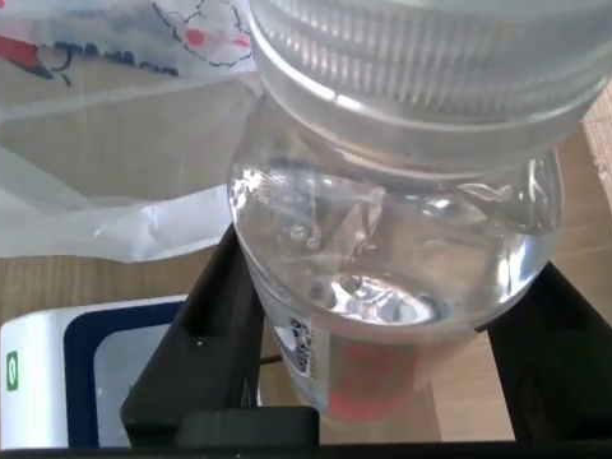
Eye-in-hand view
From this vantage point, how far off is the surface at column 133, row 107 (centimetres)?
approximately 30.4 cm
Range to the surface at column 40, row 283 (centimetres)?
approximately 23.7 cm
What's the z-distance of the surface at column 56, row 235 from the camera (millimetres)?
approximately 194 mm
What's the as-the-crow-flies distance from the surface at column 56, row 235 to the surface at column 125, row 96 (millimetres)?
approximately 147 mm
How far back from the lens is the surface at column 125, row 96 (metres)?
approximately 0.303 m
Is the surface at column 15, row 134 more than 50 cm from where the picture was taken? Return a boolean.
false
